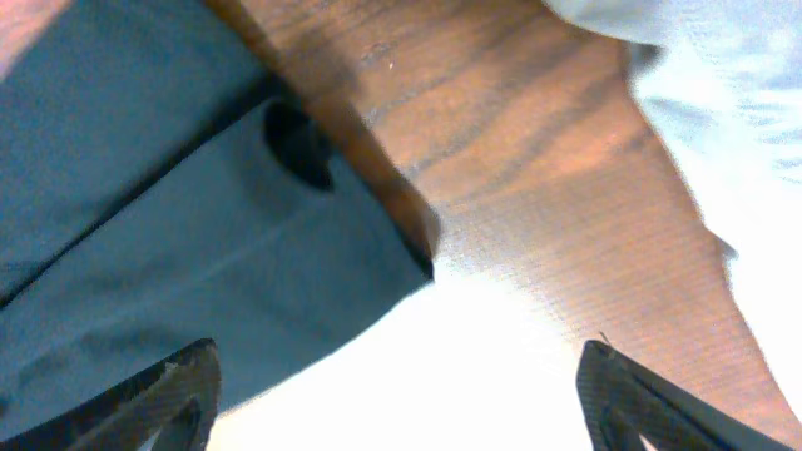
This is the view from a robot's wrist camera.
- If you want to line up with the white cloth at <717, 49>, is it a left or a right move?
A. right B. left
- A
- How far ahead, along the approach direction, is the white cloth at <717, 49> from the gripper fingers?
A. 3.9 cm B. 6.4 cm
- B
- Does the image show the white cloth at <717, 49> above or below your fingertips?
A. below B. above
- B
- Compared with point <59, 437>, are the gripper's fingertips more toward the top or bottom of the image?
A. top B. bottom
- A
